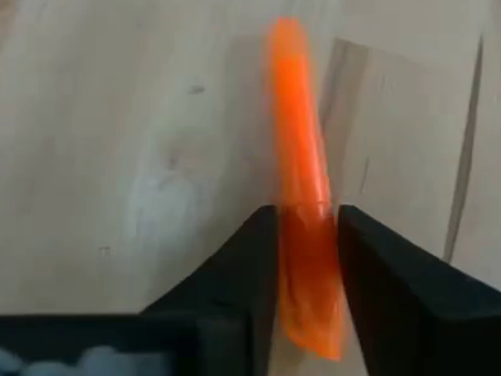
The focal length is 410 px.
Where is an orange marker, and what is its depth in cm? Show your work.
Location: (298, 123)
Endpoints: (300, 27), (313, 352)
Span in the image = sqrt((313 - 300)**2 + (352 - 27)**2) = 325 px
True span ~ 8.6 cm
Depth = focal length * true span / span in the image = 410 * 8.6 / 325 = 10.8 cm
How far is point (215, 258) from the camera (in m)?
0.074
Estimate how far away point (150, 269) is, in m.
0.102
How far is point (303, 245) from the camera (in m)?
0.102
